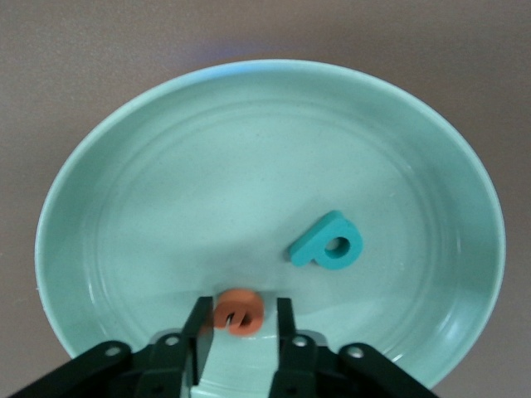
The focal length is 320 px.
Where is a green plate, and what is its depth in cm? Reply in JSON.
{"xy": [181, 202], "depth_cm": 14.5}
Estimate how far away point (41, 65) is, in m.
0.125
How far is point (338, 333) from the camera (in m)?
0.179
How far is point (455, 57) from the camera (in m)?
0.126
